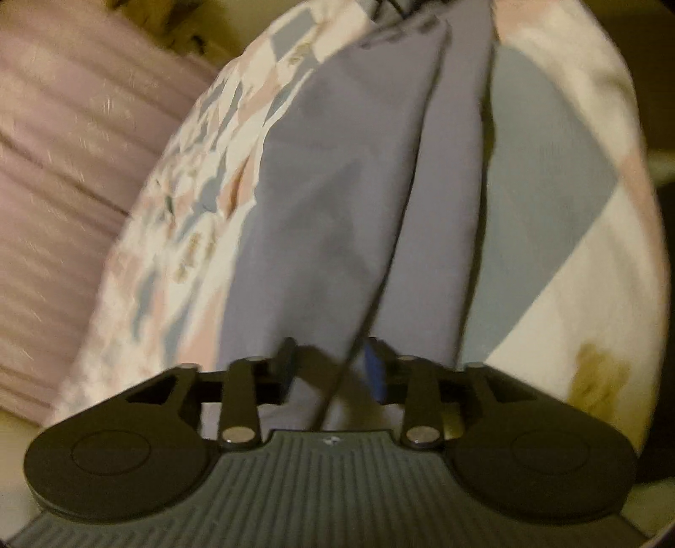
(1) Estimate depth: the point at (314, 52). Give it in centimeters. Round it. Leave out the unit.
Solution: 46
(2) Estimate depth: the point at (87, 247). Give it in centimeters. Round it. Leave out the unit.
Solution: 141
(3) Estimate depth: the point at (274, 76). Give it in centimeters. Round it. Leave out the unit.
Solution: 55
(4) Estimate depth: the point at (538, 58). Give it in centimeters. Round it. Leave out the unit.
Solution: 13
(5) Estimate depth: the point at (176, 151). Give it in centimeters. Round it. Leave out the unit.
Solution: 101
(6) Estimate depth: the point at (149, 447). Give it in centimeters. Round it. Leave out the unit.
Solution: 5
